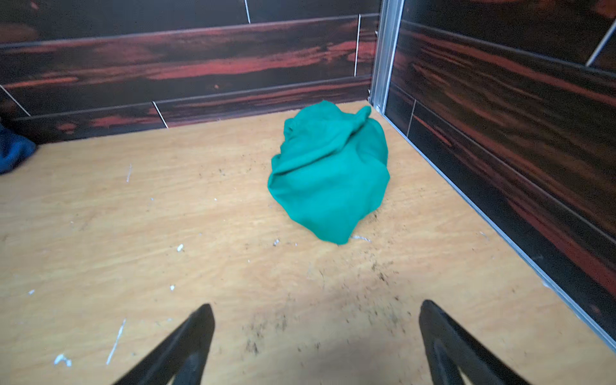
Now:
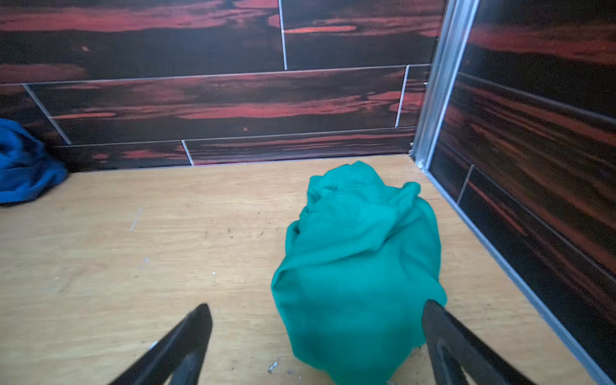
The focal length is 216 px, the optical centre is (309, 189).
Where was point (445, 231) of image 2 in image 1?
[395, 150]
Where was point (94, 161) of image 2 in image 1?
[60, 133]
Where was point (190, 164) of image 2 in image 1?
[164, 126]
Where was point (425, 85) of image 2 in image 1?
[376, 34]
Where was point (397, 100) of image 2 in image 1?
[353, 50]
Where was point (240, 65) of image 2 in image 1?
[204, 19]
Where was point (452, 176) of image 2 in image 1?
[402, 114]
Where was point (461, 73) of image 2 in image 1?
[403, 20]
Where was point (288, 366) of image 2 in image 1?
[287, 240]
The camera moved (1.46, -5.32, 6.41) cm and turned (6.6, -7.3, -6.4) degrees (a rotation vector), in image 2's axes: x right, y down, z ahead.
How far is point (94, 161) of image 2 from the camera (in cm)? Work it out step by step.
Match in image 1: (60, 133)
Lens distortion: small
Corrected for the turn = (60, 133) rotated by (-6.6, 7.3, 6.4) degrees = (126, 142)
Shift in x = 126 - 94 = 32 px
Pixels from centre = 126 - 309 = -183 px
Depth = (focal length * move right - pixels from centre * move ahead) / shift = (216 * 1.46 - (-183) * 6.41) / 32 = (315.36 - (-1173.03)) / 32 = 1488.39 / 32 = 46.5 cm
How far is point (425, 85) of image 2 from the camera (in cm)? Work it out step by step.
Match in image 1: (376, 34)
Lens distortion: small, but non-square pixels can throw off triangulation
Estimated depth: about 41.1 cm
